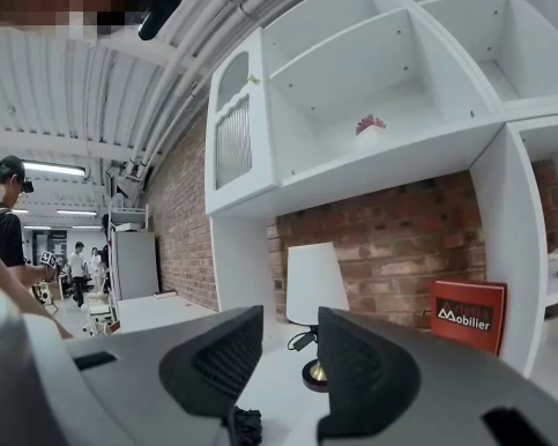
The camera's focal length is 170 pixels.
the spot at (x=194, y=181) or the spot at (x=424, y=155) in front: The spot at (x=424, y=155)
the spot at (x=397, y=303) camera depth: 445 millimetres
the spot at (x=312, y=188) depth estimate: 392 millimetres
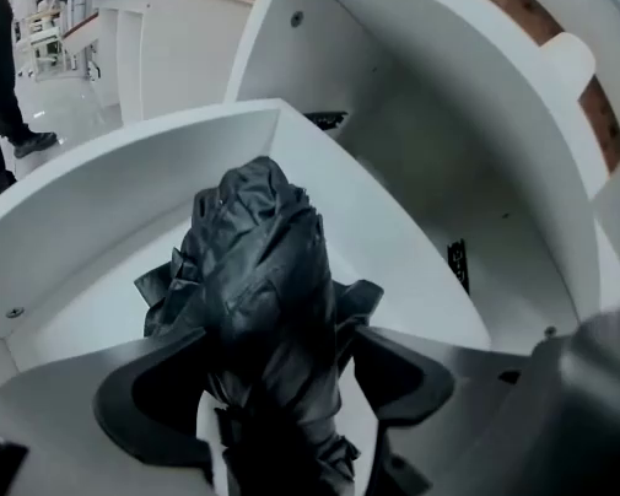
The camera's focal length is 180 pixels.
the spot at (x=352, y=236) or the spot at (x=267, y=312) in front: The spot at (x=267, y=312)
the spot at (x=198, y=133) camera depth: 94 millimetres
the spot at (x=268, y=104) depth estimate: 132 millimetres
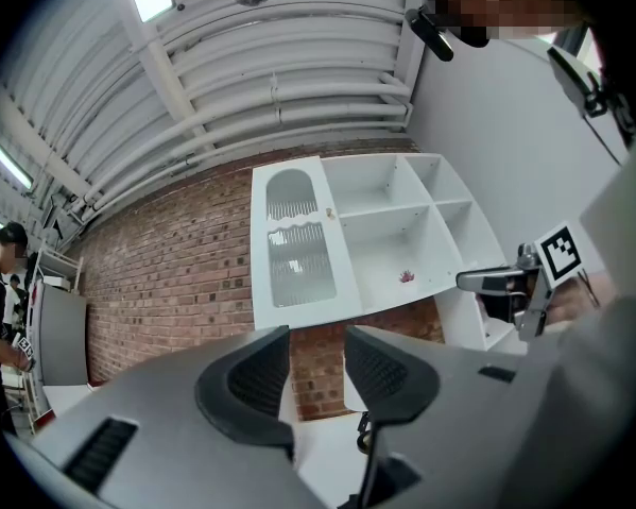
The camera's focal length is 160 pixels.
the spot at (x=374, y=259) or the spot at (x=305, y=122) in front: The spot at (x=374, y=259)
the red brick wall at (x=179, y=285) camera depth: 794 millimetres
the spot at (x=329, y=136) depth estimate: 1162 millimetres
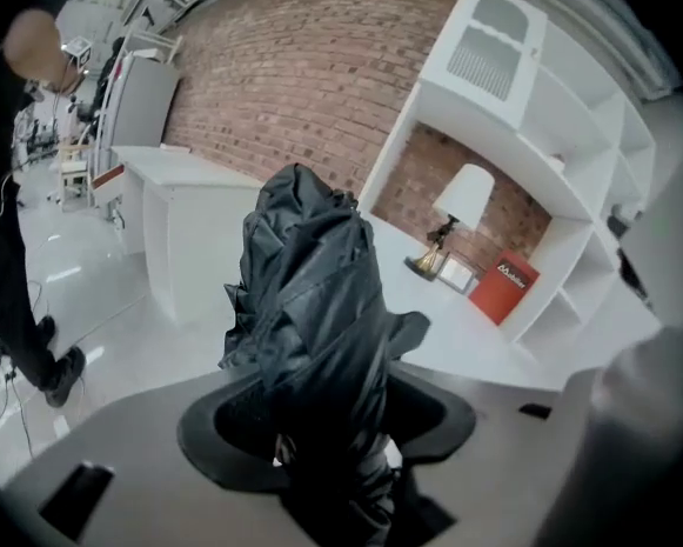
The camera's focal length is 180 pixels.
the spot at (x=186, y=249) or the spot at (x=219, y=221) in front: The spot at (x=186, y=249)
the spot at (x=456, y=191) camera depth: 458 millimetres
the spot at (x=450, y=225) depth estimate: 520 millimetres
